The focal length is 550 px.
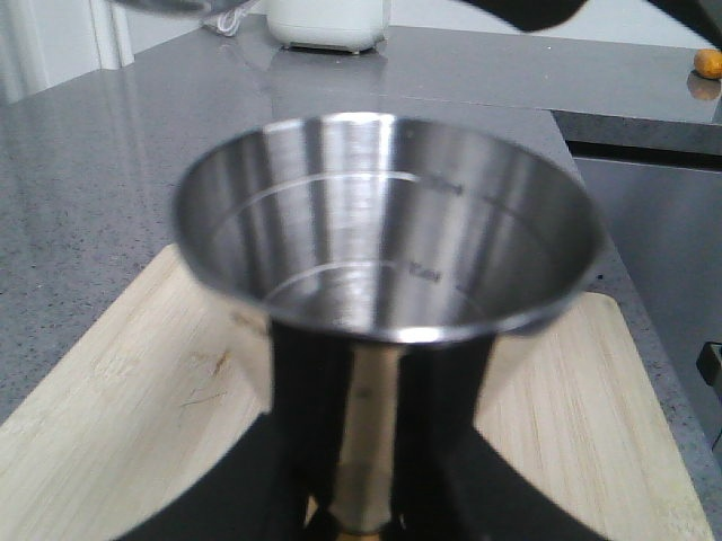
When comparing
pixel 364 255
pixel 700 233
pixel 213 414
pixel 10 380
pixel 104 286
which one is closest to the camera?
pixel 364 255

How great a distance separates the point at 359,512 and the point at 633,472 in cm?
19.3

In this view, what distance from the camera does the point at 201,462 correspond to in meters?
0.22

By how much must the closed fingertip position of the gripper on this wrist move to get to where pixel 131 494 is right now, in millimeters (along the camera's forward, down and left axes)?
(92, 58, 85)

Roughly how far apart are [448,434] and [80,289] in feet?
1.10

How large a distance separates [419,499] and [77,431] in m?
0.20

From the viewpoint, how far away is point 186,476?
216 millimetres

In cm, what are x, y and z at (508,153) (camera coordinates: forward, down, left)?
(7.6, -1.3, -2.0)

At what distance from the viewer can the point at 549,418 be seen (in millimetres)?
250

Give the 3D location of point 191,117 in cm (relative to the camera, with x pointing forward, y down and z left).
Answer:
(63.2, -14.7, 19.3)

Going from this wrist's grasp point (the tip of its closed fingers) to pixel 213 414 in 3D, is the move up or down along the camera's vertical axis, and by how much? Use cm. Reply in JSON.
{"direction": "down", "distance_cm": 3.9}

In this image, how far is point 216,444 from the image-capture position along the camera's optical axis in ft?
0.75

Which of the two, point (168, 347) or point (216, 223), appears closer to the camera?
point (216, 223)

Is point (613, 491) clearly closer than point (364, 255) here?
No

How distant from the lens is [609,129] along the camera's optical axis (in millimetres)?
747

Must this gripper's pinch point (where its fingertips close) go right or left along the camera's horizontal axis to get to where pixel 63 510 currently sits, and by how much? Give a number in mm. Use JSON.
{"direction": "left", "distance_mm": 106}

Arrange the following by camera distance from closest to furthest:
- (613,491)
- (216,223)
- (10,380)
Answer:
(216,223), (613,491), (10,380)

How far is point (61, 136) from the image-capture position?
56.0cm

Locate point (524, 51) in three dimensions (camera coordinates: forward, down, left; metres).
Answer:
(1.081, -0.380, -0.313)

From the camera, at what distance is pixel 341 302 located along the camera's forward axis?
0.322 ft

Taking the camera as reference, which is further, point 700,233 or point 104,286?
point 700,233

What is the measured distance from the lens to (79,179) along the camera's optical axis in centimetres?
47.6

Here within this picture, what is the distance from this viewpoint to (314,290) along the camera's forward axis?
0.09 m

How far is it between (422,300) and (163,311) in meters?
0.23

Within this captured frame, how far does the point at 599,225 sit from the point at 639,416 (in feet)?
0.75

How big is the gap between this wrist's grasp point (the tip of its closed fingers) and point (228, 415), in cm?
14.4

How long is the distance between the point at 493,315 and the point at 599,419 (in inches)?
7.67
